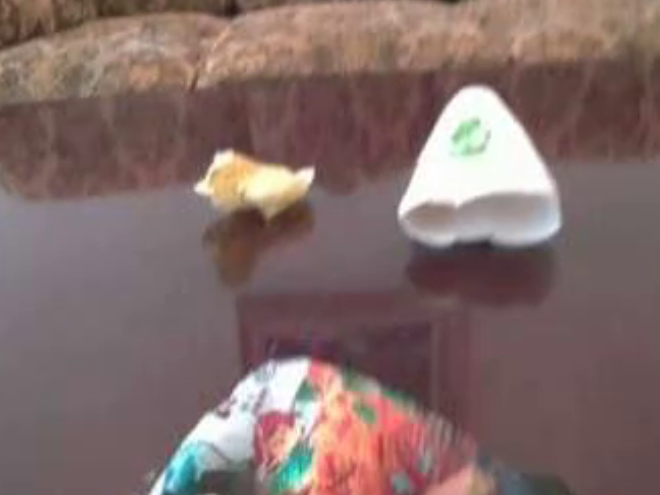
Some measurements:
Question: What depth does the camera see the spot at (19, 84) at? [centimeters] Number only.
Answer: 115.0

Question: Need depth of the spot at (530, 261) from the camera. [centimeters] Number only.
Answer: 41.7

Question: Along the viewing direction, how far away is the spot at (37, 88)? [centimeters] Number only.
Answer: 114.4

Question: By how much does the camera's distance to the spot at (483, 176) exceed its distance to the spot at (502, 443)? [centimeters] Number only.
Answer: 14.3

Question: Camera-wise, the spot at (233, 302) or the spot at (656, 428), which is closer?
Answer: spot at (656, 428)

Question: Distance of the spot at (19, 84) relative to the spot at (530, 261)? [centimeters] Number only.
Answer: 101.3

